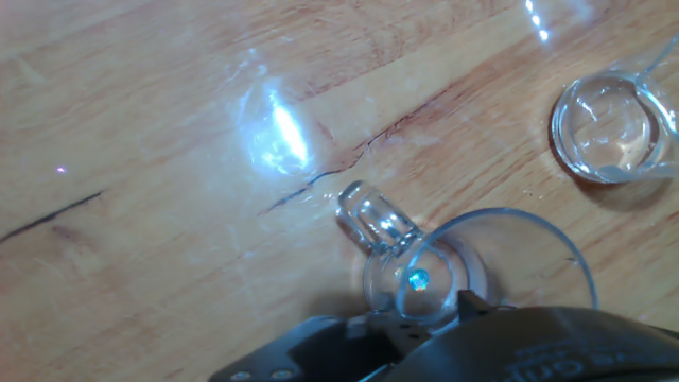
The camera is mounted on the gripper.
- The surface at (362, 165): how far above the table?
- 0.0 inches
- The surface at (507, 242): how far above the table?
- 0.7 inches
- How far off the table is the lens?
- 13.0 inches
